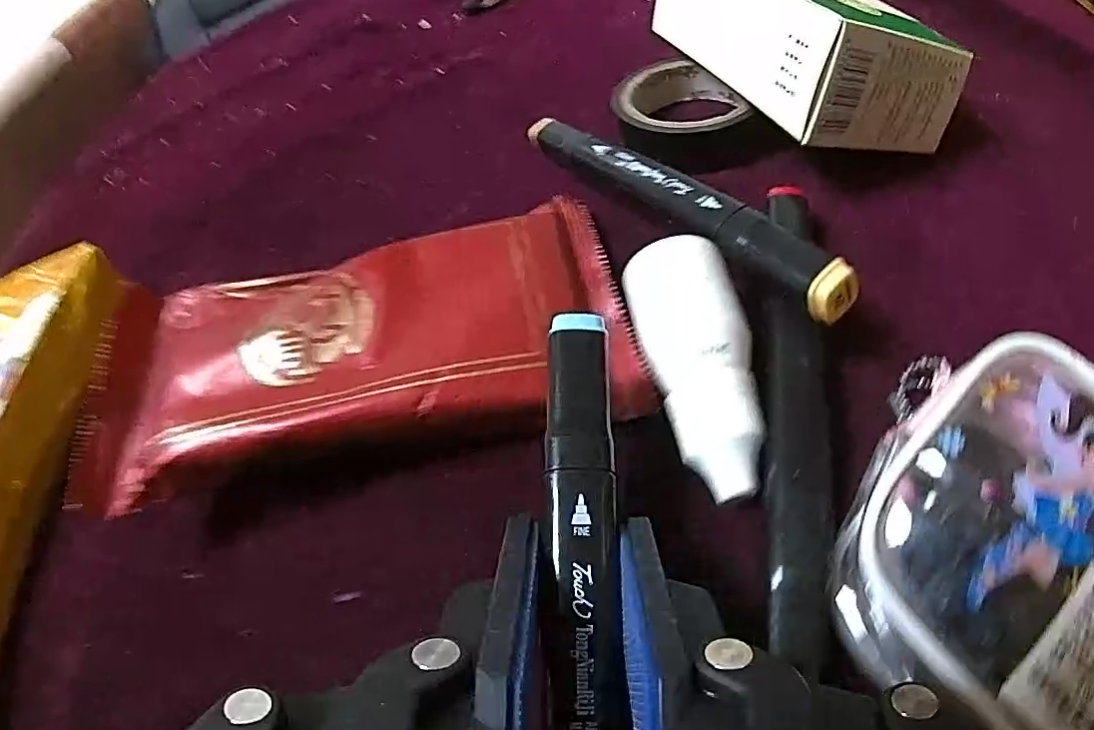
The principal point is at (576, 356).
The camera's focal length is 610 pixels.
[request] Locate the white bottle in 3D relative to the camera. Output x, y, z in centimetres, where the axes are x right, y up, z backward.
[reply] (2.7, 1.9, -14.6)
